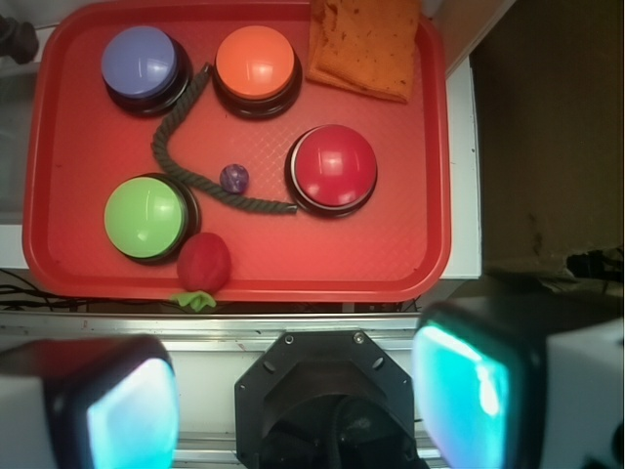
The red tray at x=431, y=147 — depth? Reply in plain English.
=> The camera is 0.318m from the red tray at x=431, y=147.
How far back from the lens is the surface at x=79, y=165? Reply in plain English.
=> The surface at x=79, y=165 sits about 0.310m away.
Tell me how much more distant the surface at x=518, y=171 is than the surface at x=308, y=332. Reply in plain English.
=> 0.055m.
